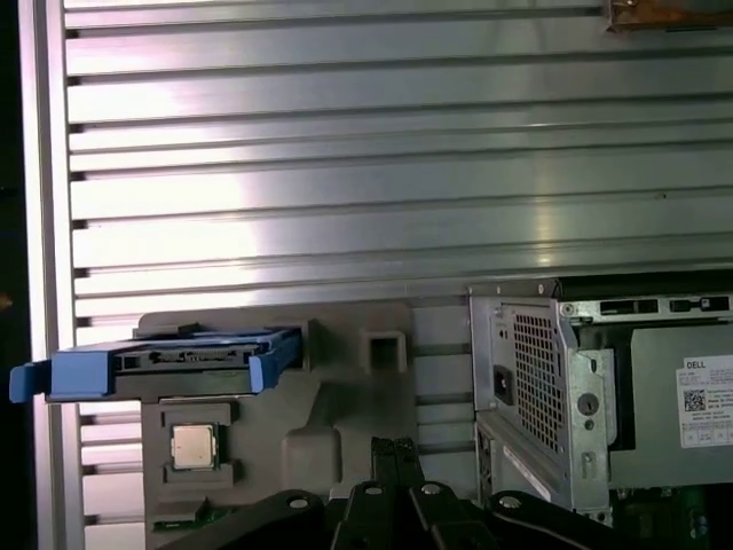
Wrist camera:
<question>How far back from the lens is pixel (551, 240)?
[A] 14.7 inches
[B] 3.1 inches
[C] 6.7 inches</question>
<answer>[A]</answer>
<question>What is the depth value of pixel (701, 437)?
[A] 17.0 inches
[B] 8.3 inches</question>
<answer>[B]</answer>
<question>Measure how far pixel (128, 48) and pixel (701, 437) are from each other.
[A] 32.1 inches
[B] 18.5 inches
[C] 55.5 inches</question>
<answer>[B]</answer>
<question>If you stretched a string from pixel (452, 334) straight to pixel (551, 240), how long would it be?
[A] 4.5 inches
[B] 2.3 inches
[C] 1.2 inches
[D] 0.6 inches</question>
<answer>[A]</answer>
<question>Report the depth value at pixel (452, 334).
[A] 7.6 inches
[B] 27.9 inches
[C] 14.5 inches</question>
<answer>[C]</answer>
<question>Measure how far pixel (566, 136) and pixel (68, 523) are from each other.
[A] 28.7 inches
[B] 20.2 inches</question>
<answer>[B]</answer>
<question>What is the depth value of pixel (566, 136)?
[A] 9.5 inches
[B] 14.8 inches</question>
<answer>[B]</answer>
